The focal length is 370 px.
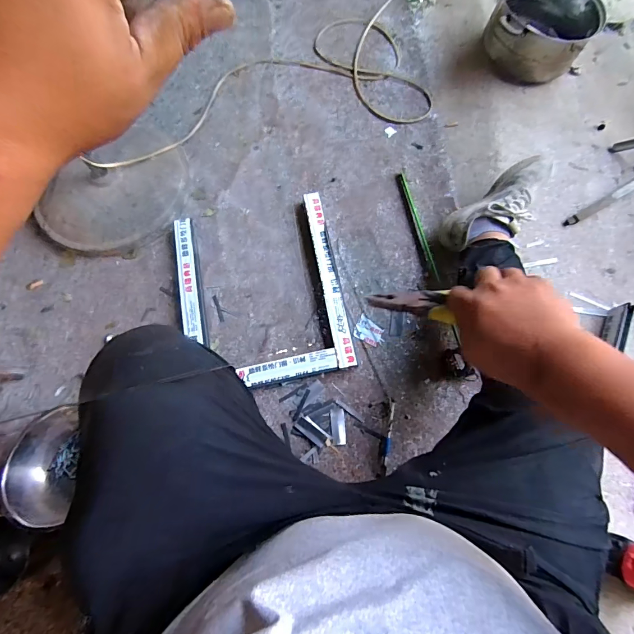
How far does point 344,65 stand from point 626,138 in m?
0.85

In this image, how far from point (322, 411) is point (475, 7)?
1.36m

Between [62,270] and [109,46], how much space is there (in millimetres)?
1032

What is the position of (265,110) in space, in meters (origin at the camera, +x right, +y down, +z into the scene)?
(-0.157, -0.632, 1.131)

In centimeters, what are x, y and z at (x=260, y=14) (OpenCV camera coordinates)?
(-19.5, -103.3, 126.5)

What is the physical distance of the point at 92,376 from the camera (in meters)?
0.41

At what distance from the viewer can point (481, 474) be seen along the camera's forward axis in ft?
1.57

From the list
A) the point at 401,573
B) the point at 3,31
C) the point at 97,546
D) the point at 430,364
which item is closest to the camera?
the point at 3,31

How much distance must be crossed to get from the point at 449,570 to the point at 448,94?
1.22 m

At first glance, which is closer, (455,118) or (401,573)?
(401,573)

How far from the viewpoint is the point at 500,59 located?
106.2cm

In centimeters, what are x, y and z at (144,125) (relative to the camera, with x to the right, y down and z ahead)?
(-50.4, -55.9, 108.0)

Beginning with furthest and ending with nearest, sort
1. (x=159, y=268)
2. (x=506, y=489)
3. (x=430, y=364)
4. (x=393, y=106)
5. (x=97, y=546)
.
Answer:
(x=393, y=106), (x=159, y=268), (x=430, y=364), (x=506, y=489), (x=97, y=546)

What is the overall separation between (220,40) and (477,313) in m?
1.36

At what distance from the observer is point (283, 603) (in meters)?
0.28

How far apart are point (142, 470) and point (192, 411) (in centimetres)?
7.0

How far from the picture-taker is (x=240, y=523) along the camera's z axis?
1.298 ft

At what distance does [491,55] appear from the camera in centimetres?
108.1

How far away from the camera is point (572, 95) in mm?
1094

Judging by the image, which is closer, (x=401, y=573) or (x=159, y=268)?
(x=401, y=573)

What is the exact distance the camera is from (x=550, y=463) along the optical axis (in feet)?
1.58

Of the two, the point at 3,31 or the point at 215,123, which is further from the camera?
the point at 215,123

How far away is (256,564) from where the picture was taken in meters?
0.34
